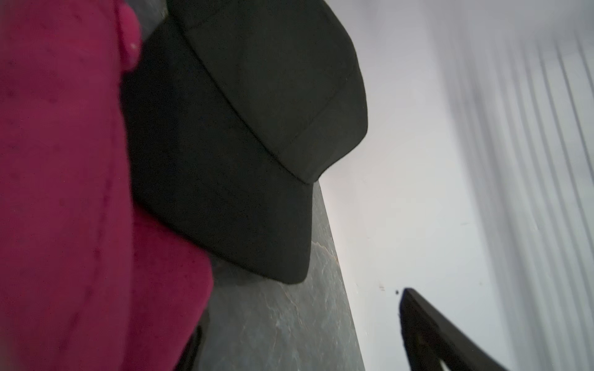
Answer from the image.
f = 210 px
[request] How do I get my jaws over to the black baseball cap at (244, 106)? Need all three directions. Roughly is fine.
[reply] Left by 42 mm / up by 65 mm / forward by 105 mm
